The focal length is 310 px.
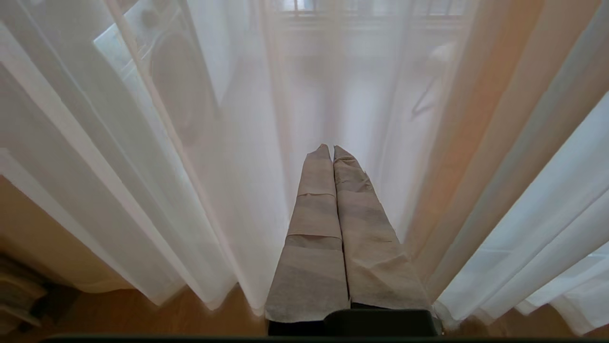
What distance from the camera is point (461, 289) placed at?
3.042 feet

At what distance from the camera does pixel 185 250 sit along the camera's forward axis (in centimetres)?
97.6

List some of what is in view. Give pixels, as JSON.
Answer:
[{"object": "sheer", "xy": [228, 190]}]

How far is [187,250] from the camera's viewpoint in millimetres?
977

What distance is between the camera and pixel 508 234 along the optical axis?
70.0 cm

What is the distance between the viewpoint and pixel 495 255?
763 millimetres

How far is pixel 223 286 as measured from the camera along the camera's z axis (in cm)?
116.0

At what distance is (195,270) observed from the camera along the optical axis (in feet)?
3.410
